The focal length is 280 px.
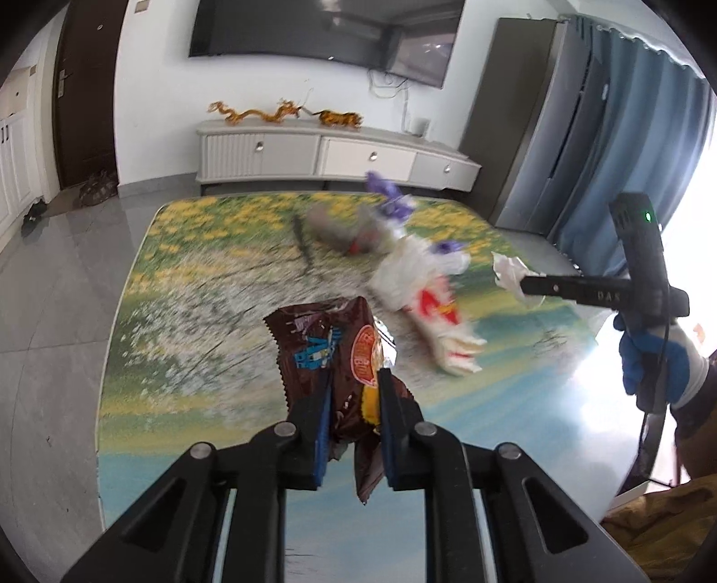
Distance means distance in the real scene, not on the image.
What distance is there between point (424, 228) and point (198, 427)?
1.328ft

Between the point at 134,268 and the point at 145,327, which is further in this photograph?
the point at 134,268

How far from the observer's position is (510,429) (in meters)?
0.190

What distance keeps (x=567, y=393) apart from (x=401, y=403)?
26.8 centimetres

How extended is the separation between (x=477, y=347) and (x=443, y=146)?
6.505ft

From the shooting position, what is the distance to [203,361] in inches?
7.27

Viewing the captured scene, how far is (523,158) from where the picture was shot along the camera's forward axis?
1.432 m

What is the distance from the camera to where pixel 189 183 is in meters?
1.377

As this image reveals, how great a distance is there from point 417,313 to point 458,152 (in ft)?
6.656

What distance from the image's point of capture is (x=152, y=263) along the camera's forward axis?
249mm

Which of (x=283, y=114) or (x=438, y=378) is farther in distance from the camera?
(x=283, y=114)

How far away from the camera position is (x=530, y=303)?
9.65 inches

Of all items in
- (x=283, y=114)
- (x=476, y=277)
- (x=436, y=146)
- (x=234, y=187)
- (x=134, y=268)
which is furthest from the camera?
(x=436, y=146)

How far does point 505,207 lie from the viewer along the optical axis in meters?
1.684

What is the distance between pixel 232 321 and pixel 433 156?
1.727 m

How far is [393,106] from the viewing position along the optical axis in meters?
1.540

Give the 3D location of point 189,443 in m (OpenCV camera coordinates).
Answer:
(-0.110, 0.097, 0.136)

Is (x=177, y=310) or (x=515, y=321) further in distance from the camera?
(x=515, y=321)

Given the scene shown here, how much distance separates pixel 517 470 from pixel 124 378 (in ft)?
0.800

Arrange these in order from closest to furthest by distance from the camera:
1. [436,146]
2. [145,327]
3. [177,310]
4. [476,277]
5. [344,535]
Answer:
[344,535] < [145,327] < [177,310] < [476,277] < [436,146]

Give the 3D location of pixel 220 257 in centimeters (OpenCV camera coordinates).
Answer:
(-15.2, -3.9, 27.9)

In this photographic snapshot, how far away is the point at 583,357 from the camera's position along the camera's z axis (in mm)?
279

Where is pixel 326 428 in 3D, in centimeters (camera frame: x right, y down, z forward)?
(-1.0, 4.4, 8.3)
